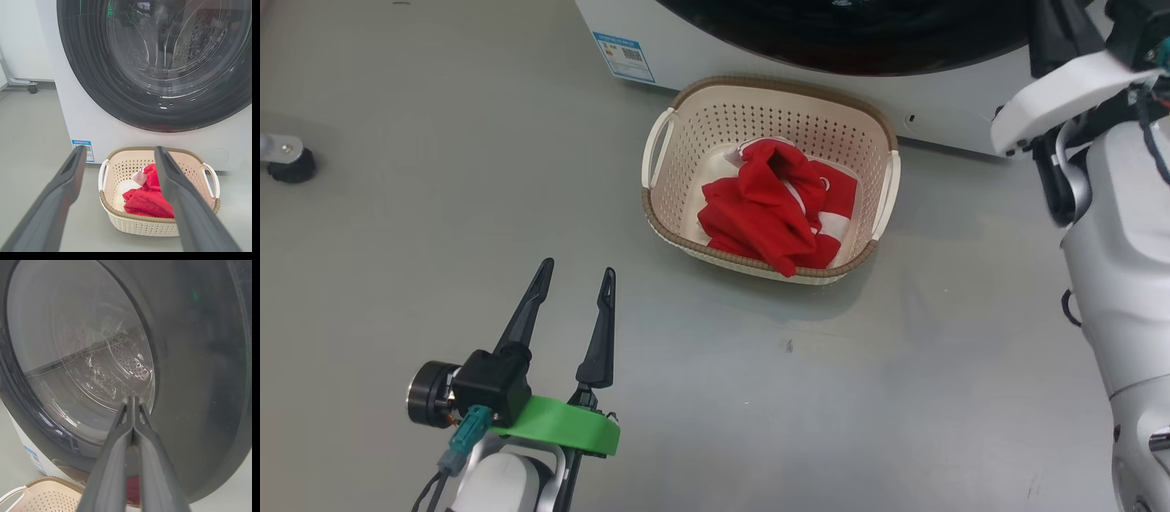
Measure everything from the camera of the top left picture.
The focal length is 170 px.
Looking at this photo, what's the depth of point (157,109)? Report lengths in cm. Around 42 cm.
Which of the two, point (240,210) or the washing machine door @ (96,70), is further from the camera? Point (240,210), I'd say.
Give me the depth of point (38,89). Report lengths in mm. It's 1198 mm away.
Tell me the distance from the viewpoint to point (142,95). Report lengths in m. Roughly 0.43 m.
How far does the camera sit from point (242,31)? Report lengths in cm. I'd say 34 cm.
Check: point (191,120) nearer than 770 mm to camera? yep
